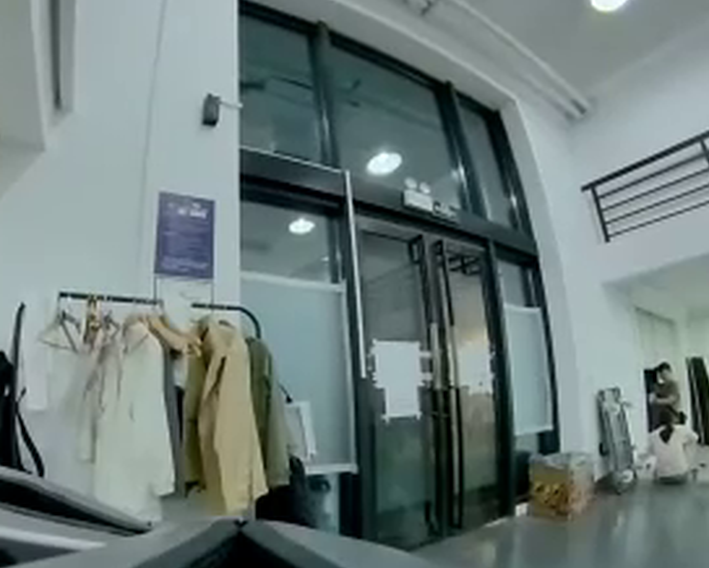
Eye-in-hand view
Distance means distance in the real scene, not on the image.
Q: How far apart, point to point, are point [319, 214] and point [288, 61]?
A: 1564 mm
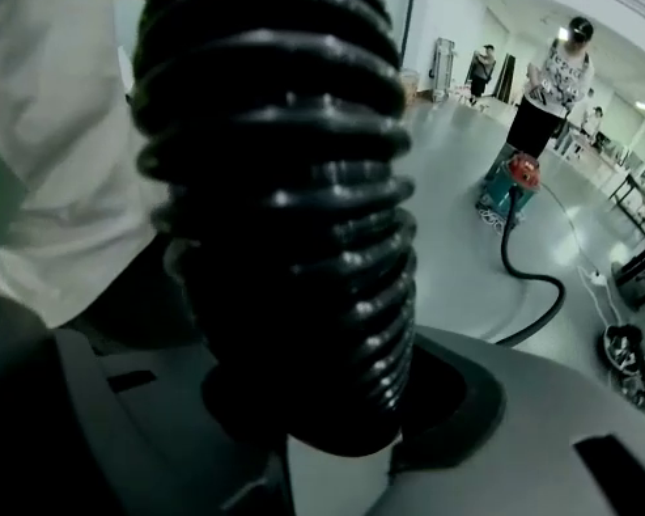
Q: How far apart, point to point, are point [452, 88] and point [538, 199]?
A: 3065 mm
